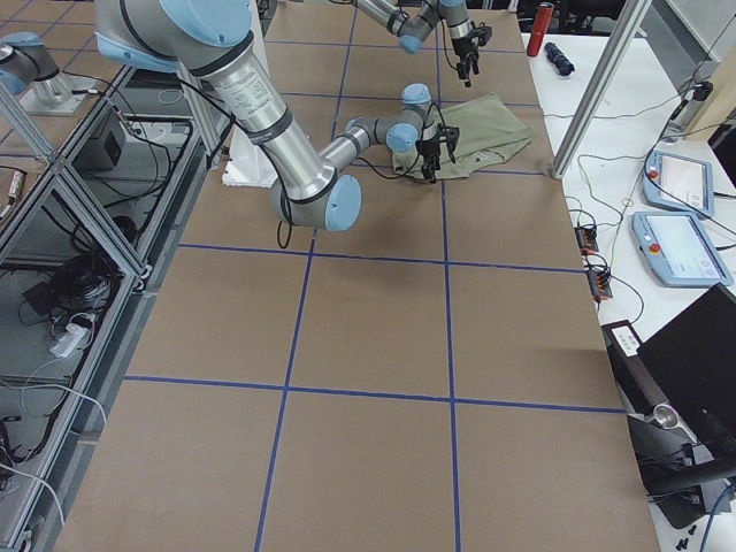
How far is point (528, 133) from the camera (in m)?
1.556
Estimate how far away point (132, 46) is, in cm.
63.6
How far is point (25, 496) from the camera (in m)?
1.537
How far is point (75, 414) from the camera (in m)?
1.730
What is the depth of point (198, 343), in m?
1.092
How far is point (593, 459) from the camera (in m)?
0.934
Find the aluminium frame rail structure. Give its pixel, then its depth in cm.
(86, 224), 175.9 cm
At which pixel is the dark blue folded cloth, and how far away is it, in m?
(559, 59), 2.023 m
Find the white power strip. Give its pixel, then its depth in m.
(67, 343), 1.855 m
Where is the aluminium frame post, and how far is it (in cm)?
(631, 20), 101.6 cm
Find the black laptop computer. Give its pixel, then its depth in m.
(688, 366), 0.891 m
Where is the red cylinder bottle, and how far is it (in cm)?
(543, 18), 195.1 cm
